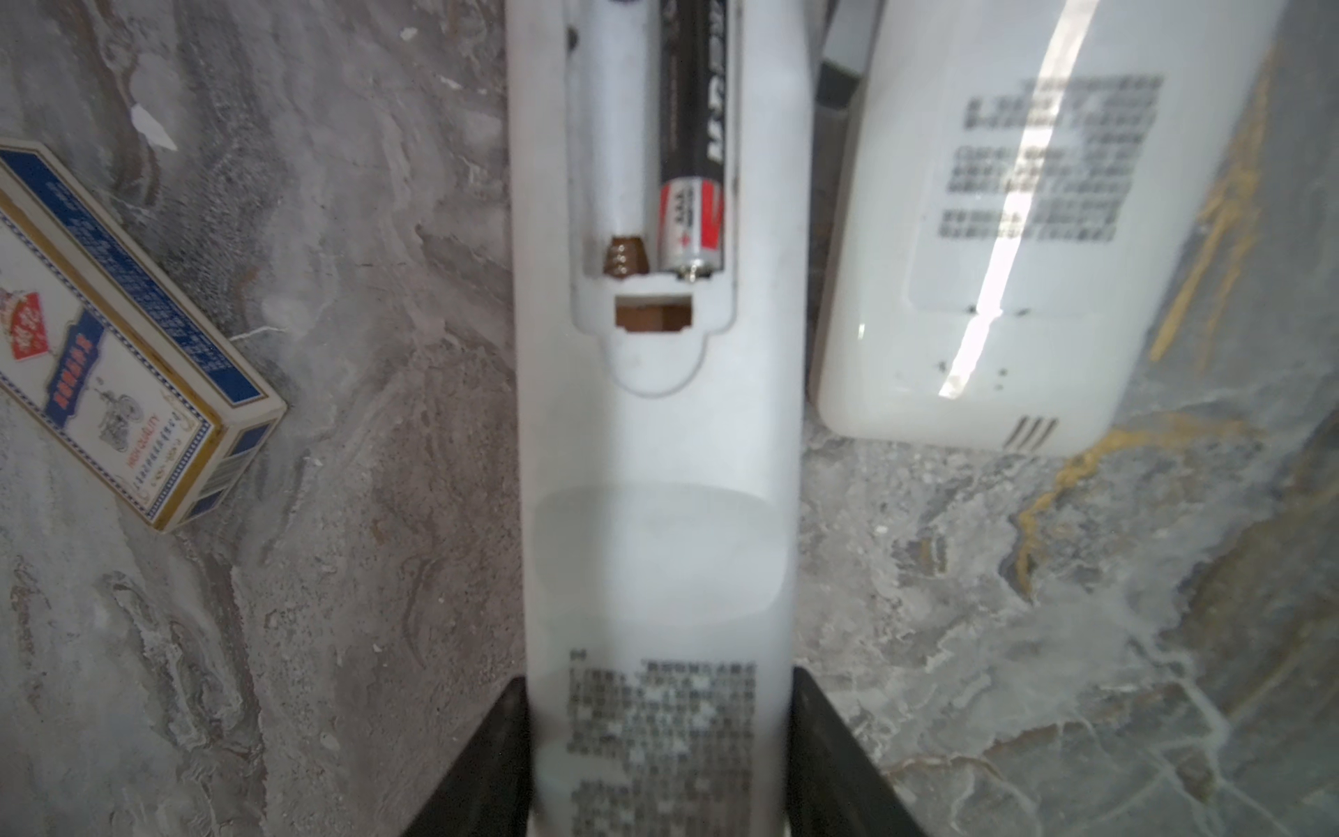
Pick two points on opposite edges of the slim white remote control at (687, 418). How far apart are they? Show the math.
True size ≈ 4.5 cm
Opposite edges: (518, 418), (801, 418)
Size in the image = 801 - 518 = 283 px
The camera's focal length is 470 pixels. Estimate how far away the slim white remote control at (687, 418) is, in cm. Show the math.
Depth = focal length * true size / size in the image = 470 * 4.5 / 283 = 7.5 cm
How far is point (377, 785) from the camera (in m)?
0.210
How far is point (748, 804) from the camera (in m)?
0.080
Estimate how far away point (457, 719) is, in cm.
18.0
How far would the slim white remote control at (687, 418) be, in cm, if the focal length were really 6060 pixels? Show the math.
Depth = focal length * true size / size in the image = 6060 * 4.5 / 283 = 96.4 cm
